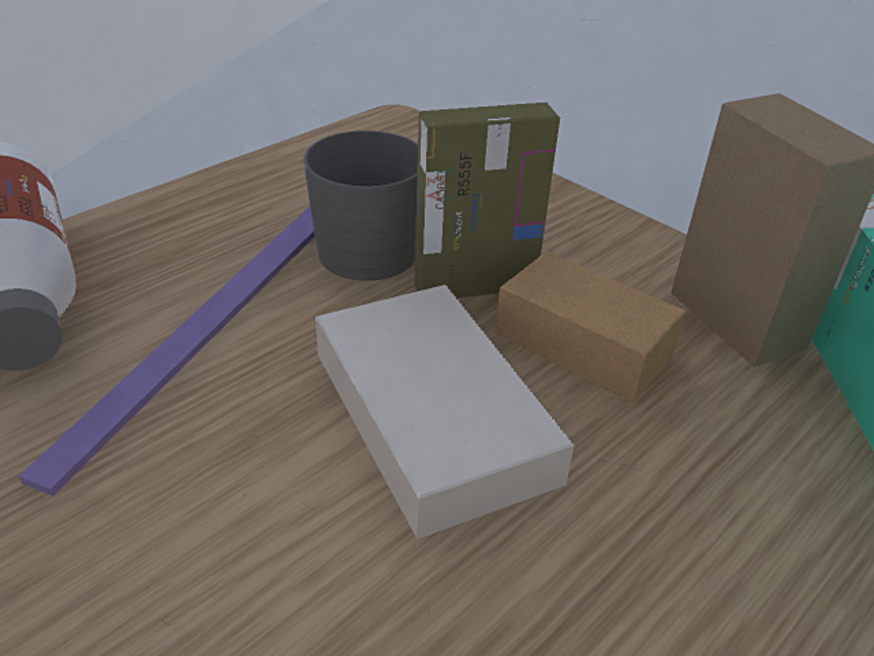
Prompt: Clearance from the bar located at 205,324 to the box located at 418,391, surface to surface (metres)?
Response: 0.05 m

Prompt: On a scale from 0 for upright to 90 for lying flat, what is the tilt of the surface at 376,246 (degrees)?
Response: 5 degrees

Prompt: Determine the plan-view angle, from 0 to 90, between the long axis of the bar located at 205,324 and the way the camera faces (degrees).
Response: 21 degrees

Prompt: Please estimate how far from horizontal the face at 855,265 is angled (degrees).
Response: 90 degrees

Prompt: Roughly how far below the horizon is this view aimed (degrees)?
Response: 39 degrees

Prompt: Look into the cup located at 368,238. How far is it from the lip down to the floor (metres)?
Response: 0.05 m

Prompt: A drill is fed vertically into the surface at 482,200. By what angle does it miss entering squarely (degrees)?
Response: 90 degrees

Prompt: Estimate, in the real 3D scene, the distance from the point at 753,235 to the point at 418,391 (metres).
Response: 0.15 m

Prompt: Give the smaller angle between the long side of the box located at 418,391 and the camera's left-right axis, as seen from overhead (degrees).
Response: 65 degrees

